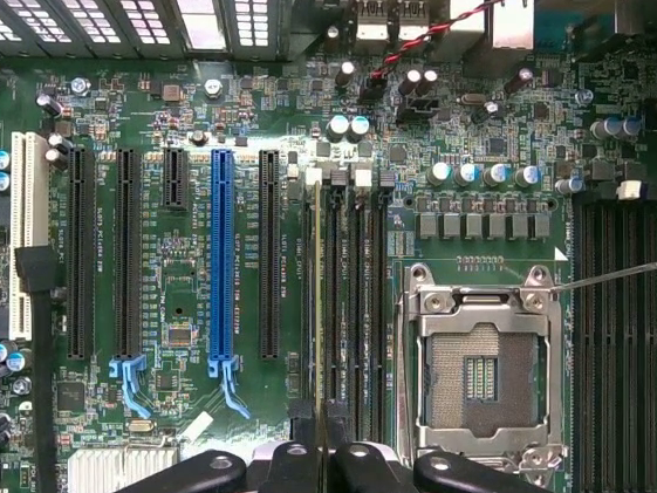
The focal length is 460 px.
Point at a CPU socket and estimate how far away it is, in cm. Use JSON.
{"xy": [483, 381], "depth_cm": 20.6}
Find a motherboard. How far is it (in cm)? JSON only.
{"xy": [272, 237], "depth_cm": 20.2}
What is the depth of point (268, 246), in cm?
20.2
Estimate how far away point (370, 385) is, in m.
0.204
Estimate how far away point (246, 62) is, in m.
0.207
